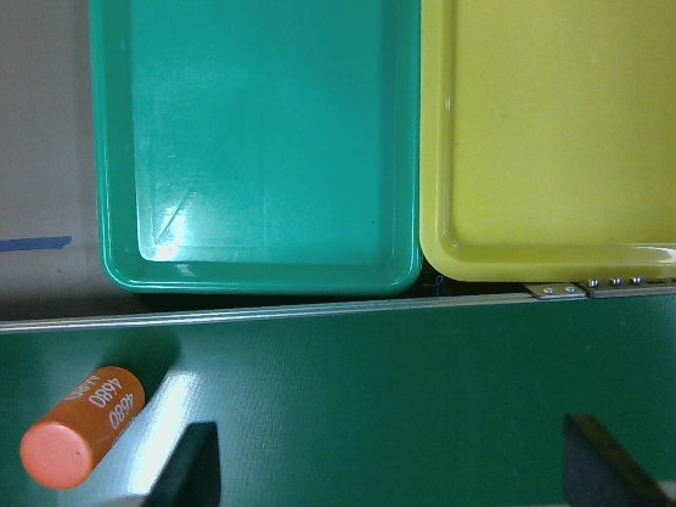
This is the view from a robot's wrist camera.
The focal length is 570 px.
The yellow tray seen at (576, 60) within 20 cm of the fingers' ends?
no

With depth held fixed, what translation aligns the gripper with the green tray seen at (254, 57)? Report lengths in centimeters. Number only. Count right and up as positive.
-8.4, 15.8

